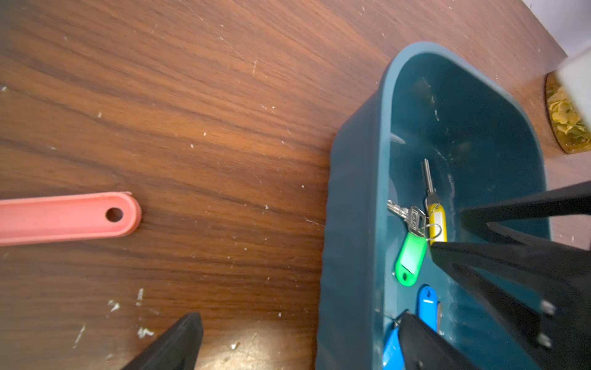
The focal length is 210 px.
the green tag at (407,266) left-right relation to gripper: Right.
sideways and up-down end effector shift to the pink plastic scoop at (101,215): 8.9cm to the left, then 3.8cm up.
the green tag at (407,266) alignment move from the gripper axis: 9.1cm to the right, then 3.6cm down.
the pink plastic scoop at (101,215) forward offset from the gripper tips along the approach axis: 1.9cm.
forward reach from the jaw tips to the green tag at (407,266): 6.5cm.
